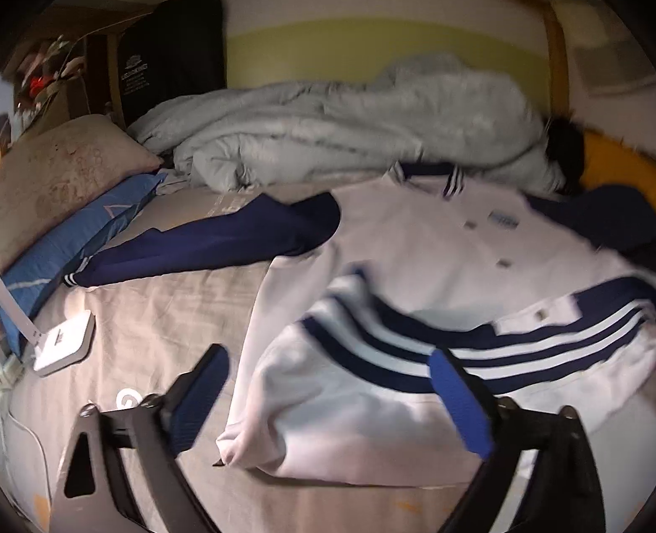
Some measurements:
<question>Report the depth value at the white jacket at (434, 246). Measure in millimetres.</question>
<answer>333 millimetres.</answer>
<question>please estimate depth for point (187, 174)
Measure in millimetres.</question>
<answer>659 millimetres.</answer>
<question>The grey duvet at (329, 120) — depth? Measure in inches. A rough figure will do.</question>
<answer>21 inches.</answer>
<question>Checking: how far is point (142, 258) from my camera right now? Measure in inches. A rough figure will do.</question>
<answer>13 inches.</answer>
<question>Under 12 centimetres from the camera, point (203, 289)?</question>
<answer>Nope.</answer>
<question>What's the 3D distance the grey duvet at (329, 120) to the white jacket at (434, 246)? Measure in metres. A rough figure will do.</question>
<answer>0.40 metres.</answer>
